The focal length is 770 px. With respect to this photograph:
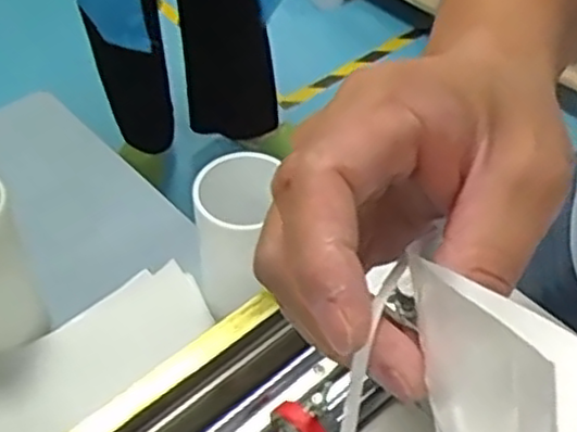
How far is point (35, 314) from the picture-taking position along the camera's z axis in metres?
0.703

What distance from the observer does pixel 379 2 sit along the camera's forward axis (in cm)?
221.5

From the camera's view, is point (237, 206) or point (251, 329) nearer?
point (251, 329)

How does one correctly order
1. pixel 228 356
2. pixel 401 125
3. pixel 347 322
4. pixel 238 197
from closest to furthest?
1. pixel 347 322
2. pixel 401 125
3. pixel 228 356
4. pixel 238 197

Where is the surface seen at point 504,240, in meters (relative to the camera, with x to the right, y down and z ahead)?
(0.058, 0.007, 0.208)

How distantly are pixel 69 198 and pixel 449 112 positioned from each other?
2.383 feet

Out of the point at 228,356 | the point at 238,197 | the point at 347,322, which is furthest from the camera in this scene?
the point at 238,197

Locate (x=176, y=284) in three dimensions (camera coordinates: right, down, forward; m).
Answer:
(-0.111, 0.068, 0.753)

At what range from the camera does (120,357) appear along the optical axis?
0.723 metres

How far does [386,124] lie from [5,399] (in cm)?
59.0

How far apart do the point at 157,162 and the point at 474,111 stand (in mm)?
1459

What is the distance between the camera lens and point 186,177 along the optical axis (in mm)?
1639

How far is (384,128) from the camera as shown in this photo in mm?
195

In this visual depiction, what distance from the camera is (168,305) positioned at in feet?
2.463

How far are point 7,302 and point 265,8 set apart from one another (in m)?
0.719

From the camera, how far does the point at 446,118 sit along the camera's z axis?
0.206 m

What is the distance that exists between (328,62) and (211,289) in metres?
1.418

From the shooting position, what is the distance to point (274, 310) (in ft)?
1.625

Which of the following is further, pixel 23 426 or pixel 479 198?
pixel 23 426

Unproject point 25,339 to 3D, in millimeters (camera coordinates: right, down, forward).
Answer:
(-248, 117, 714)

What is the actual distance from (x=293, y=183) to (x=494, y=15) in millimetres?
131

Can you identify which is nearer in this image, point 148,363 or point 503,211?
point 503,211

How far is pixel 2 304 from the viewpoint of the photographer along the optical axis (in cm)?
67.6
